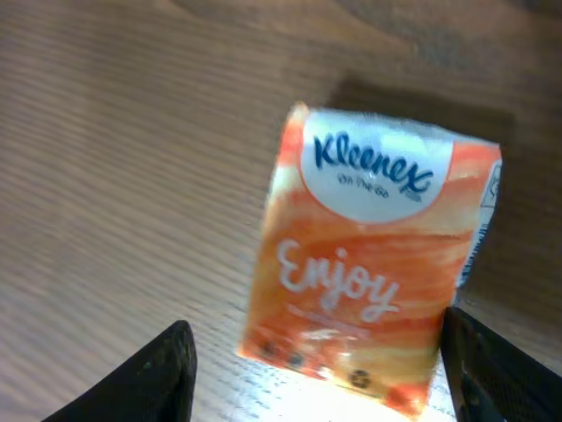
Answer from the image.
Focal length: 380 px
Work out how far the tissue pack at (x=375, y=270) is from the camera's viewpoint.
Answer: ~88 mm
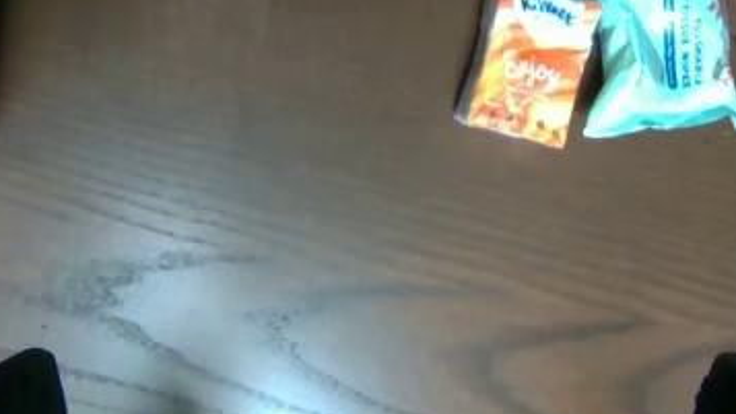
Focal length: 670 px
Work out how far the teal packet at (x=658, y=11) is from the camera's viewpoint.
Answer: ~303 mm
